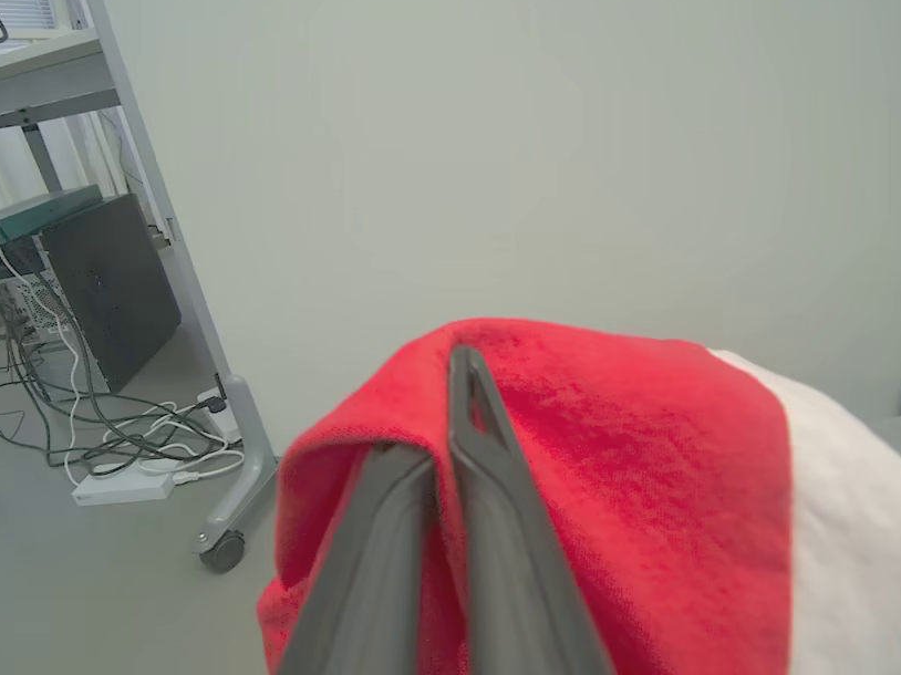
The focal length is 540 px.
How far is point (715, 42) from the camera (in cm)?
54.1
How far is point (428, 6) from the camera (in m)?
0.586
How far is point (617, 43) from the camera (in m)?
0.562
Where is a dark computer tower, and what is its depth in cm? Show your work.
Pixel: (92, 256)
Opposite edges: (54, 223), (120, 388)
Size in pixels = √((120 - 54)² + (388 - 223)²) = 178 px
Physical size ≈ 46.7 cm
Distance from the camera = focal length · physical size / size in pixels = 540 · 46.7 / 178 = 141.7 cm
